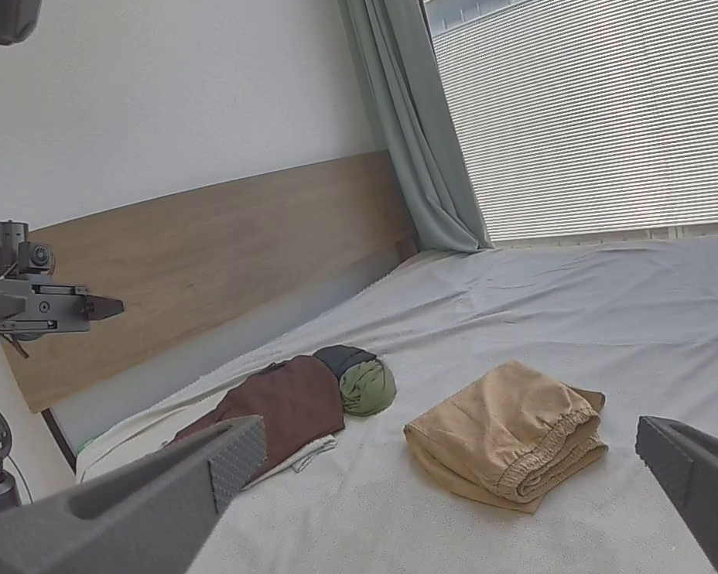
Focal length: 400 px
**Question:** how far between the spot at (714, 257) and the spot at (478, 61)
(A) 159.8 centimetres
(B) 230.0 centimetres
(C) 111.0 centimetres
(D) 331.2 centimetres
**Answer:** (C)

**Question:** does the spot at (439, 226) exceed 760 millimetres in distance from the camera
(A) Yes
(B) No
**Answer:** (A)

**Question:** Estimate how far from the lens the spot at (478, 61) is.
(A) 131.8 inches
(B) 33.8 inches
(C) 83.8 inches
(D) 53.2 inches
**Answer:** (D)

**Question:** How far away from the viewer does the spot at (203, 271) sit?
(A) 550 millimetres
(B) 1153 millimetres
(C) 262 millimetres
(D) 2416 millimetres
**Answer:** (B)

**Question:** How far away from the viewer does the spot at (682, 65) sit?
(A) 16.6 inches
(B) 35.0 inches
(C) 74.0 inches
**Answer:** (B)

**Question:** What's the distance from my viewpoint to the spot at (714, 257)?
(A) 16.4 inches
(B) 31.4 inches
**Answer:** (B)

